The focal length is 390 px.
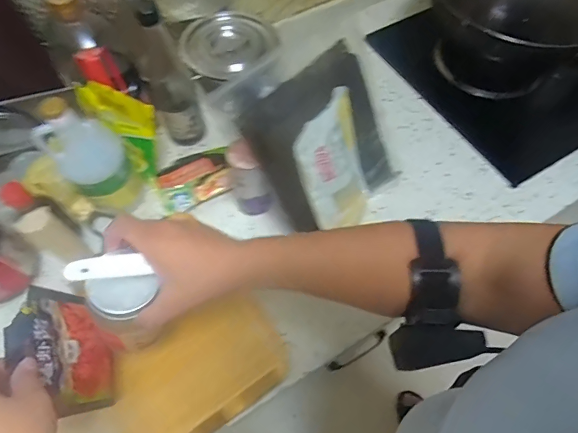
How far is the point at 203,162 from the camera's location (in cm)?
66.4

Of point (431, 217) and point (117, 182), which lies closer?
point (117, 182)

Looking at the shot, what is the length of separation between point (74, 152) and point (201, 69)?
10.29 inches

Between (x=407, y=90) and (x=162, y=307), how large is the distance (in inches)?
26.67

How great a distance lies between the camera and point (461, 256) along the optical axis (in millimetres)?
300

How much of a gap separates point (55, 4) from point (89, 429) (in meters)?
0.550

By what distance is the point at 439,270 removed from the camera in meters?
0.300

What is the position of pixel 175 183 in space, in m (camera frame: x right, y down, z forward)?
(-0.192, -0.056, 0.665)

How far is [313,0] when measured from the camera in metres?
0.827

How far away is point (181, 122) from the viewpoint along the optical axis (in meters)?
0.664

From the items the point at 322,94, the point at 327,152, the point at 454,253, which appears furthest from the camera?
the point at 322,94

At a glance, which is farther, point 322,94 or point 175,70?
point 175,70

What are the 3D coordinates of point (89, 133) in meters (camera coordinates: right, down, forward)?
(-0.262, -0.109, 0.513)

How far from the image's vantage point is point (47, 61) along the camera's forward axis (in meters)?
0.609

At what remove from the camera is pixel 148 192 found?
2.169ft

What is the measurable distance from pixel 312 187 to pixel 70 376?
0.334 meters

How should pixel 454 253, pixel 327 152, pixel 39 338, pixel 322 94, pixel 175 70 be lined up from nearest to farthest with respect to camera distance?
pixel 454 253 < pixel 39 338 < pixel 327 152 < pixel 322 94 < pixel 175 70

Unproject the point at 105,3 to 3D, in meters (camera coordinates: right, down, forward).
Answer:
(-0.286, -0.333, 0.611)

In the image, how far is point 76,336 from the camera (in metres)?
0.403

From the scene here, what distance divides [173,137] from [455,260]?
55.2 centimetres

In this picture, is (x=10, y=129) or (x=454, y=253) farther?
(x=10, y=129)

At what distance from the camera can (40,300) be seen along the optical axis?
1.208 ft

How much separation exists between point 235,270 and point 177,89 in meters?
0.452
